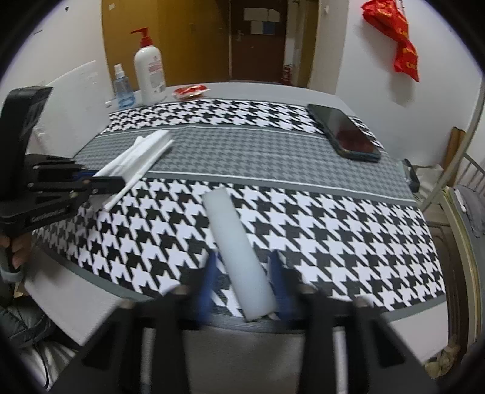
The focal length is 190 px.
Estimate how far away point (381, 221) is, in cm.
15.0
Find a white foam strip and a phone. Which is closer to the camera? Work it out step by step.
White foam strip: at (250, 282), depth ≈ 11.3 cm
Phone: at (346, 137), depth ≈ 22.6 cm
Compare the depths: 11.3 < 22.6
Answer: white foam strip
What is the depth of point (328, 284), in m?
0.116
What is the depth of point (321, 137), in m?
0.243
